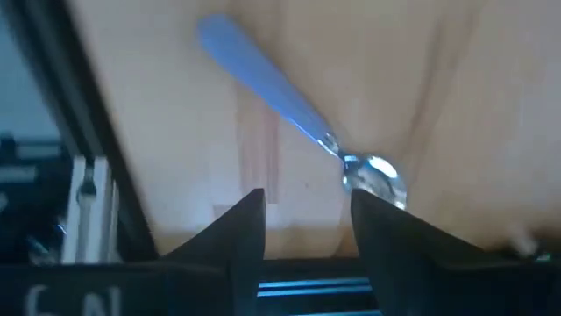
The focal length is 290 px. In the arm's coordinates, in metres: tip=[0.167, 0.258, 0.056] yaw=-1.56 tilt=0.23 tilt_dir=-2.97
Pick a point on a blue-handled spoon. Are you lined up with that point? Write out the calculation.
Blue-handled spoon: pixel (289, 111)
Going straight down, the gripper lands at: (295, 128)
Error right in the image ~ -0.004 m
Error up in the image ~ 0.011 m
Image right, in the arm's axes = (cos(yaw), sin(yaw)) = (cos(-1.56), sin(-1.56)) = (0.011, -1.000)
Image up, in the arm's axes = (-sin(yaw), cos(yaw)) = (1.000, 0.011)
Move = error right * image right + error up * image up = -0.004 * (0.011, -1.000) + 0.011 * (1.000, 0.011) = (0.011, 0.004) m
New position = tip + move = (0.167, 0.258) + (0.011, 0.004) = (0.178, 0.262) m
Distance to move = sqrt(0.011**2 + 0.004**2) = 0.012 m
Lined up (within 0.02 m)? 0.012 < 0.02, so yes
